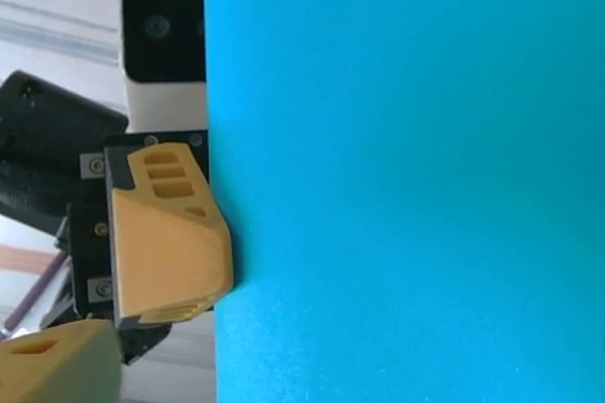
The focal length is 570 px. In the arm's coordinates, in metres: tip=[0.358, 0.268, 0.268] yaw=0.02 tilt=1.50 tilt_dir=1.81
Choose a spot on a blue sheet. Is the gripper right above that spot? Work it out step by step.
Blue sheet: at (356, 209)
Where the gripper would land: right of the image
Gap right in the image ~ 0.007 m, ignoring height (the point only appears left of the landing spot because of the viewpoint)
Gap up in the image ~ 0.025 m
Image right, in the arm's axes = (cos(yaw), sin(yaw)) = (cos(0.02), sin(0.02)) = (1.000, 0.020)
Image up, in the arm's axes = (-sin(yaw), cos(yaw)) = (-0.020, 1.000)
Move = gap right * image right + gap up * image up = 0.007 * (1.000, 0.020) + 0.025 * (-0.020, 1.000) = (0.007, 0.025) m
New position = tip + move = (0.358, 0.268) + (0.007, 0.025) = (0.365, 0.293) m
Distance to move = sqrt(0.007**2 + 0.025**2) = 0.026 m
Lined up (within 0.02 m)? 0.026 >= 0.02, so no
